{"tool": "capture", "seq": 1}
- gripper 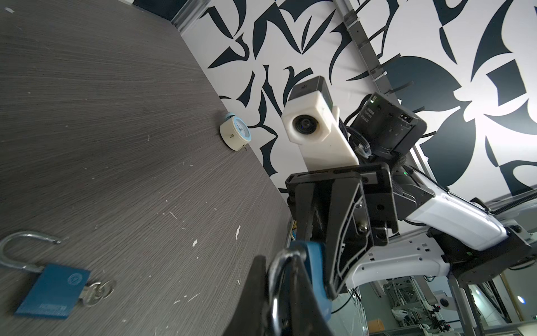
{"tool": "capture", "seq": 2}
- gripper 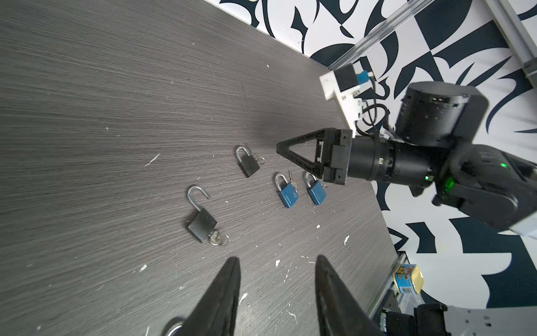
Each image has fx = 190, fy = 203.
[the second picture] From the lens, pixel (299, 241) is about 14 in away.
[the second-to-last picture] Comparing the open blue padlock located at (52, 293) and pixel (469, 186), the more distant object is pixel (469, 186).
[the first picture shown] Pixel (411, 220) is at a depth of 10 in.
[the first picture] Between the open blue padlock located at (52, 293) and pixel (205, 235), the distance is 7 in.
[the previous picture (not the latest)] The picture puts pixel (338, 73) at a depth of 23 in.
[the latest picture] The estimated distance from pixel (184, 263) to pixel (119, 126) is 7 in.
